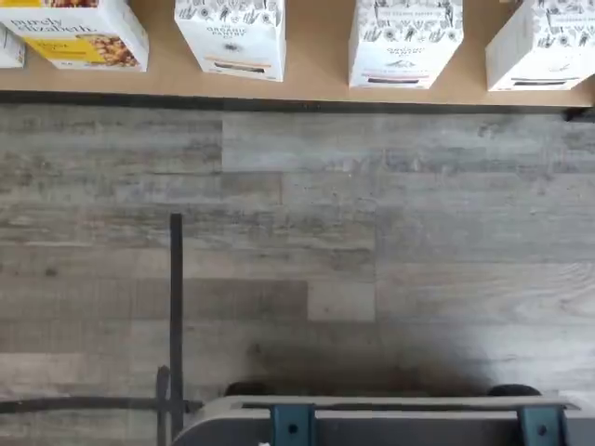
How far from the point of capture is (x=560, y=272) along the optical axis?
0.882m

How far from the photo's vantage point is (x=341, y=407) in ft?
1.954

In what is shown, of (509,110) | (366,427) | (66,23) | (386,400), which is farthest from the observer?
(509,110)

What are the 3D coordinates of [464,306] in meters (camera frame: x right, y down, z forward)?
(0.249, 0.114, 0.880)

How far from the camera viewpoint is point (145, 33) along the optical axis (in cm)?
81.7

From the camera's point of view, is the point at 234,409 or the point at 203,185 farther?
the point at 203,185

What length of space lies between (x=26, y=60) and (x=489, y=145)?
71.5 centimetres

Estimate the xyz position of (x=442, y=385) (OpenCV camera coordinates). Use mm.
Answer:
(211, 235, 871)

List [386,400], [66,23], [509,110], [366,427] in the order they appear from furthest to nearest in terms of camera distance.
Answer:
[509,110] → [66,23] → [386,400] → [366,427]

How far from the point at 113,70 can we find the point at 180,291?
13.62 inches

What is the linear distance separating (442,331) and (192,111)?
0.528 meters

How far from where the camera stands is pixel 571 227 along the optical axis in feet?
2.910

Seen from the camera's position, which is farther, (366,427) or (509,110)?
(509,110)

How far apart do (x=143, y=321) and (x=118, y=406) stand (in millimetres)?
135

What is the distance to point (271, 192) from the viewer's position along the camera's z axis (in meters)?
0.894

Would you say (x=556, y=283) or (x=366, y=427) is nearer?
(x=366, y=427)

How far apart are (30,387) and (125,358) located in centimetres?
15.3

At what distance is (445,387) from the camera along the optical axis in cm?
87.1

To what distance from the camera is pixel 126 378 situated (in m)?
0.877

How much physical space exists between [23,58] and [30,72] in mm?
21

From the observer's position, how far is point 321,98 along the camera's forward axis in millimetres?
831

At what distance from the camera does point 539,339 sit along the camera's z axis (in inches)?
34.46

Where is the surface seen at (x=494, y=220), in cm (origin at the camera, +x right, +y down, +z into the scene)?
(29.8, -2.0, 88.9)
